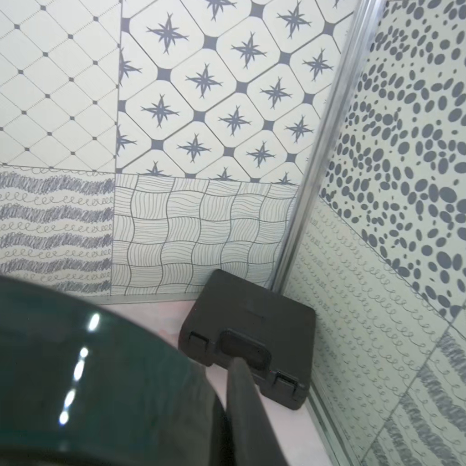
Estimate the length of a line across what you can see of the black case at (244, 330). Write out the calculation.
Real span ≈ 22.7 cm
Opposite edges: (193, 305), (311, 363)
Span in pixels = √((311 − 193)² + (363 − 305)²) = 131 px
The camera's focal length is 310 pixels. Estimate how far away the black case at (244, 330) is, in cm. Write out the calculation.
Distance = focal length × real span ÷ span in pixels = 310 × 22.7 ÷ 131 = 53.7 cm
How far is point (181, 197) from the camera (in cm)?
60.8
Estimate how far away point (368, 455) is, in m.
0.50
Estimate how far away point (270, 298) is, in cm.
64.5
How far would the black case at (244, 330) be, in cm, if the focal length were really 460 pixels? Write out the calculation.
Distance = focal length × real span ÷ span in pixels = 460 × 22.7 ÷ 131 = 79.7 cm
